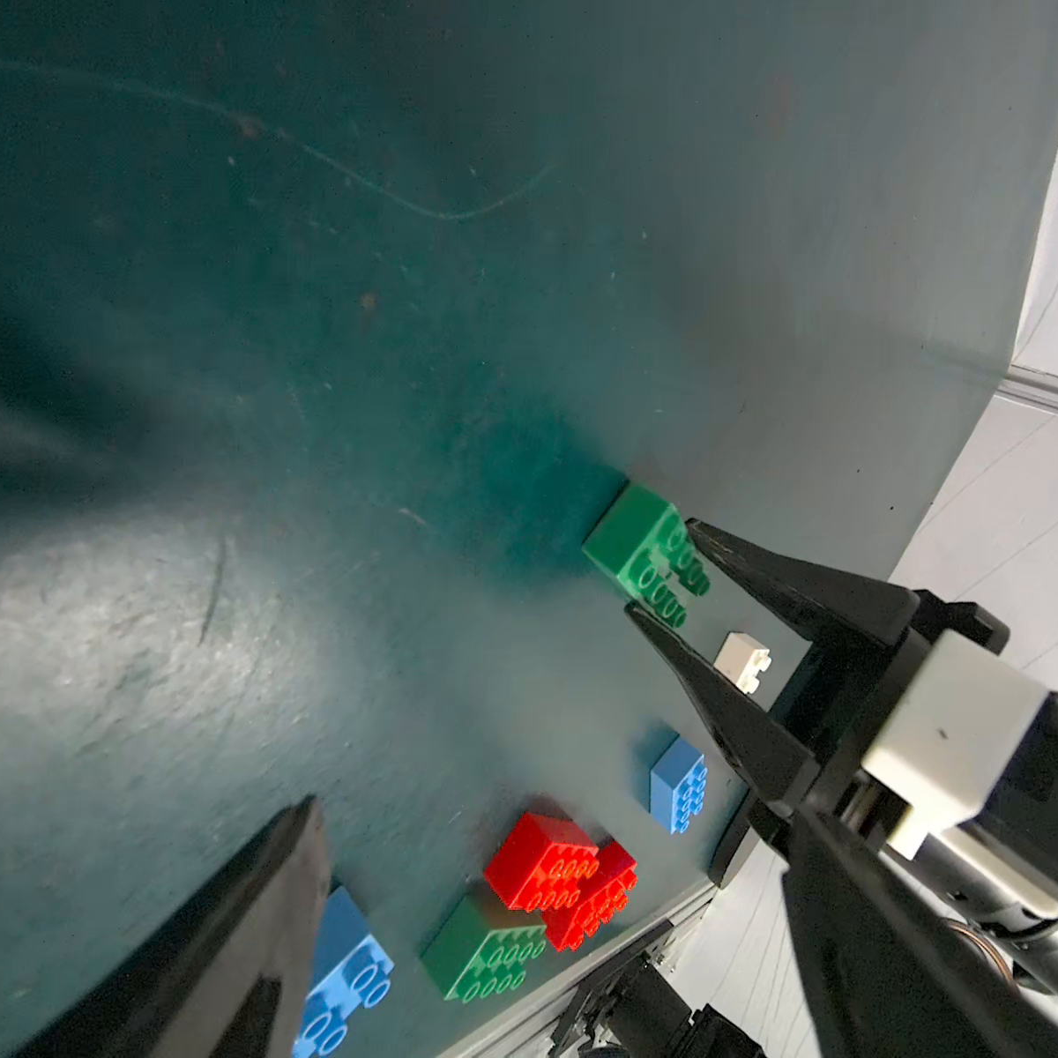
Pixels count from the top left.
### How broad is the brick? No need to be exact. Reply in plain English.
Width-wise, the brick comes in at 32 mm.

